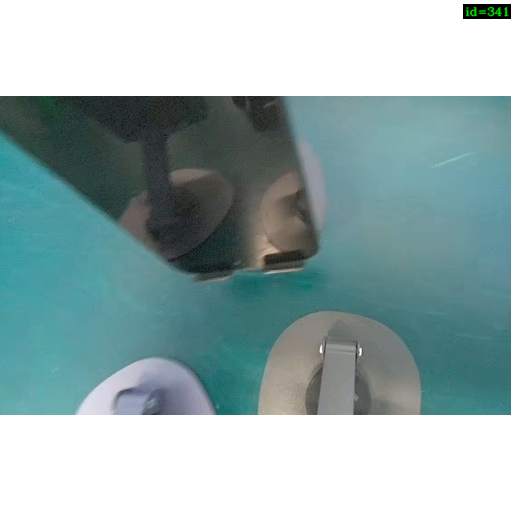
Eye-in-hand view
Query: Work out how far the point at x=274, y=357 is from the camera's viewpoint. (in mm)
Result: 164 millimeters
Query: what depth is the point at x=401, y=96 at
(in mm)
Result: 180 millimeters
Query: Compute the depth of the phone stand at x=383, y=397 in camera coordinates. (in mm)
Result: 140 millimeters
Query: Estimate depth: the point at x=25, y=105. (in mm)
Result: 84 millimeters
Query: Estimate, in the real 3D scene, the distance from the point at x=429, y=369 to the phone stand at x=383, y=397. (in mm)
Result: 28 millimeters
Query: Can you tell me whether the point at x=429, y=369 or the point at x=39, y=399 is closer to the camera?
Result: The point at x=429, y=369
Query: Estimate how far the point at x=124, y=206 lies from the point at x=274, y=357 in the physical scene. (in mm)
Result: 99 millimeters
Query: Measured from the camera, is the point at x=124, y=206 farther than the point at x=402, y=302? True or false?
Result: False
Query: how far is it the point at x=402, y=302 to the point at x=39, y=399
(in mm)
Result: 213 millimeters
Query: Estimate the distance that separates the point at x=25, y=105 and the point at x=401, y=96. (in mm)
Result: 182 millimeters
